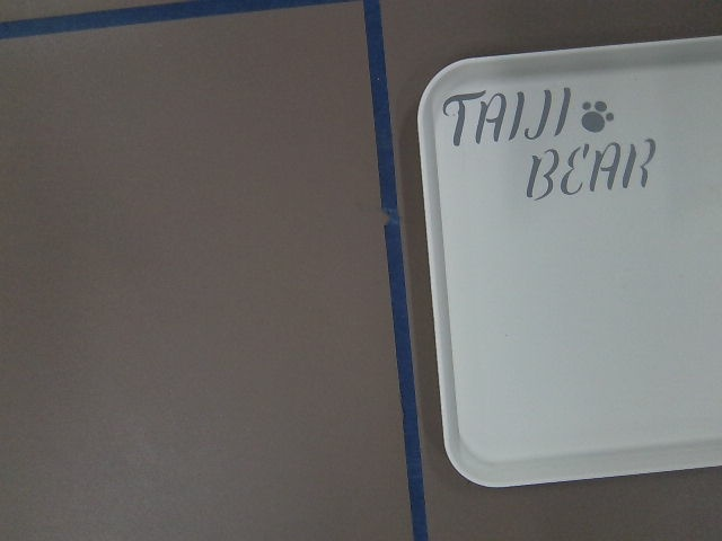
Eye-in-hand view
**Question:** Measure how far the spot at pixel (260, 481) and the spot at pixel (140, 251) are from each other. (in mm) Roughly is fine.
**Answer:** 170

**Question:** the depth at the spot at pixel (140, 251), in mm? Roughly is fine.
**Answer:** 334

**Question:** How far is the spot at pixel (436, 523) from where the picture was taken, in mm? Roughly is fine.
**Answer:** 352

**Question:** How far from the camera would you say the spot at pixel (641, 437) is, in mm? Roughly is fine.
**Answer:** 344

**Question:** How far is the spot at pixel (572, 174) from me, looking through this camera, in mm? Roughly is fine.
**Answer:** 326

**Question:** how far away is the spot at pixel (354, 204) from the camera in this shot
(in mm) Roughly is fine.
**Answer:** 330

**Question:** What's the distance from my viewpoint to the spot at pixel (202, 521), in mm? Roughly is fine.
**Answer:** 353

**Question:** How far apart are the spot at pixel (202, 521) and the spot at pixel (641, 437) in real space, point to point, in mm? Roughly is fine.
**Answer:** 297

